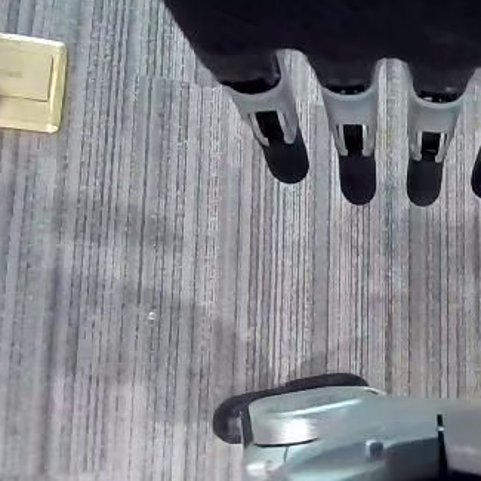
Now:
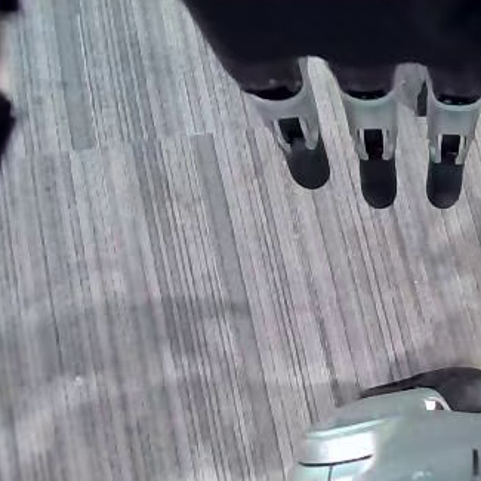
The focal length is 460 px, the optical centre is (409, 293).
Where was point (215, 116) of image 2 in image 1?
hidden
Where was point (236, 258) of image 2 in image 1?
[325, 237]
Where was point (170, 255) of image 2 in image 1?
[266, 217]
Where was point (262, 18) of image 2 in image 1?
on the gripper
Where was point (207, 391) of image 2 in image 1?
[272, 356]
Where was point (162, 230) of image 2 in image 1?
[263, 190]
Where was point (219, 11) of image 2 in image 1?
on the gripper
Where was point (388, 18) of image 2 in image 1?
on the gripper
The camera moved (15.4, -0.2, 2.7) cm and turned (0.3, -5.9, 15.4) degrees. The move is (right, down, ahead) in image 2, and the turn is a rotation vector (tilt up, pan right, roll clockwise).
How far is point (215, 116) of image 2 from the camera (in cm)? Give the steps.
In image 1: hidden, so can't triangulate
Depth by eye ~ 61.1 cm
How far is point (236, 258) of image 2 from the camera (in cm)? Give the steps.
In image 1: (325, 237)
Lens distortion: small
Corrected for the turn = (325, 237) rotated by (-0.3, 5.9, -15.4) degrees = (361, 258)
Parallax in x = 361 - 236 = 125 px
Pixels from centre = 361 - 409 = -48 px
Depth = (focal length * move right - pixels from centre * move ahead) / parallax = (460 * 15.4 - (-48) * 2.7) / 125 = (7084 - (-129.6)) / 125 = 7213.6 / 125 = 57.7 cm
